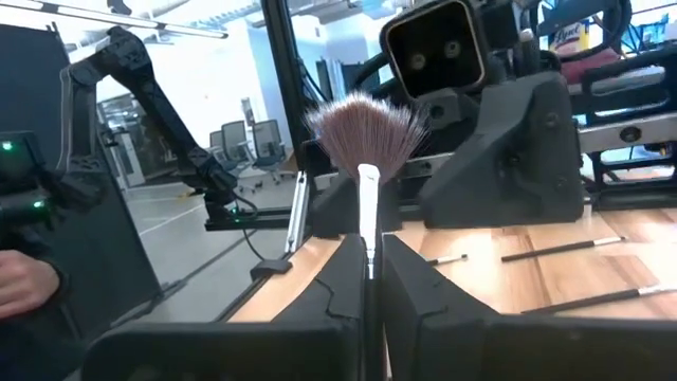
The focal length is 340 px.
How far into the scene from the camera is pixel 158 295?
2.260m

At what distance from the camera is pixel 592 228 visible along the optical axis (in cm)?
42.9

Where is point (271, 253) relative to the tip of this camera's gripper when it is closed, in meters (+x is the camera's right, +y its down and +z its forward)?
(-0.114, 0.081, 0.447)

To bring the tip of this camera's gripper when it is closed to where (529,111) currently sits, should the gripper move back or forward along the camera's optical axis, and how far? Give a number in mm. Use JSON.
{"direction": "forward", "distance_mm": 31}

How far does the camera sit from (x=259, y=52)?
179.81 inches

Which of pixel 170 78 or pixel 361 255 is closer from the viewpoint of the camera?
pixel 361 255

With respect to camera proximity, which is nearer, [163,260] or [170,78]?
[163,260]

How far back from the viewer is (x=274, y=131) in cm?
466.2

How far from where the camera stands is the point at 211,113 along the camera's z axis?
179.04 inches

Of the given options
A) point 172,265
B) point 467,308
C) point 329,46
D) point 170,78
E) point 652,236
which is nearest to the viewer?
point 467,308

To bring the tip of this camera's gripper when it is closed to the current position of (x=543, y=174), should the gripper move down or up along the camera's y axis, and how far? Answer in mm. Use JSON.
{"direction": "up", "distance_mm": 26}

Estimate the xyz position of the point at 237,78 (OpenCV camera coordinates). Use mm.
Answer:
(-1309, -1512, 4579)

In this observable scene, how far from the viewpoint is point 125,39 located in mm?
624

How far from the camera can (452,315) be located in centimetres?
6.0

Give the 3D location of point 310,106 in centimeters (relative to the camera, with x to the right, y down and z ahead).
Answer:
(-4.2, -14.5, 58.0)

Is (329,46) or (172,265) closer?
(172,265)

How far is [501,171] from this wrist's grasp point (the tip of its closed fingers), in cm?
6.9

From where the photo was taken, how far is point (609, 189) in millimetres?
482

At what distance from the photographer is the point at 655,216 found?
1.399 feet

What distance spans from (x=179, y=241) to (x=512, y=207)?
11.900 feet

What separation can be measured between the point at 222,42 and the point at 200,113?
3.191 feet

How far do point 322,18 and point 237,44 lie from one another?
1.244 meters

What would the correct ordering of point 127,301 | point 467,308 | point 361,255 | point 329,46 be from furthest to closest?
point 329,46 → point 127,301 → point 361,255 → point 467,308

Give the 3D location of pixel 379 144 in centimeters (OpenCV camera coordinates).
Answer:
(1.6, -1.7, 12.4)

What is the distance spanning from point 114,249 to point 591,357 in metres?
2.405

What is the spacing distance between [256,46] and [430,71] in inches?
191.52

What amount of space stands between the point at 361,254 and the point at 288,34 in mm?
545
